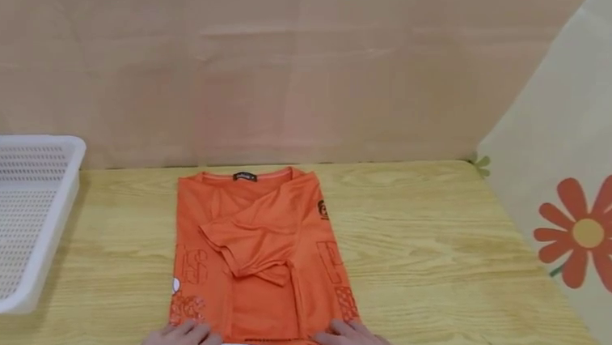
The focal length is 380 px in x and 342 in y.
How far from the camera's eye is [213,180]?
684 millimetres

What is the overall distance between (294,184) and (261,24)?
11.61 inches

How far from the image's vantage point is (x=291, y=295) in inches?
21.29

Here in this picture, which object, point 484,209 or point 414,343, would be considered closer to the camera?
point 414,343

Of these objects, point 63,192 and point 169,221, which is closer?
point 63,192

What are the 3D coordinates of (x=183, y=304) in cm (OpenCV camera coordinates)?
(-16.8, 20.4, 49.9)

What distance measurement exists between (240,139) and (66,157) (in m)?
0.310

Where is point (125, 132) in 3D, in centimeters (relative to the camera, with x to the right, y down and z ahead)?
(-30.7, -8.0, 62.2)

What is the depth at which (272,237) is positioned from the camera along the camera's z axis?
1.977ft

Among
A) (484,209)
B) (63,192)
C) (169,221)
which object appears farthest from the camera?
(484,209)

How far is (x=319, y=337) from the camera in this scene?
459 millimetres

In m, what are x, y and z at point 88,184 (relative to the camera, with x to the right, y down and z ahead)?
(-0.397, 0.020, 0.642)

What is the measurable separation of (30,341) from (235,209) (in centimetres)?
37.3

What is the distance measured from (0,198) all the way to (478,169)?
890mm

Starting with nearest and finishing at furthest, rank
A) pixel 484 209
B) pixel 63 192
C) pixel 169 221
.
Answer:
pixel 63 192
pixel 169 221
pixel 484 209

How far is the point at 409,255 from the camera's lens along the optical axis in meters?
0.635

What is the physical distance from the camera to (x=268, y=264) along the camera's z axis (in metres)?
0.567

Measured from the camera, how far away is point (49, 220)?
45.9cm

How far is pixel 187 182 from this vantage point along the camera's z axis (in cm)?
66.7

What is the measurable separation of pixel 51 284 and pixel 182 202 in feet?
0.835

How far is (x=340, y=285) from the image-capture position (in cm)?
56.0

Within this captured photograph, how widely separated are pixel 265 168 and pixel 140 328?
383mm
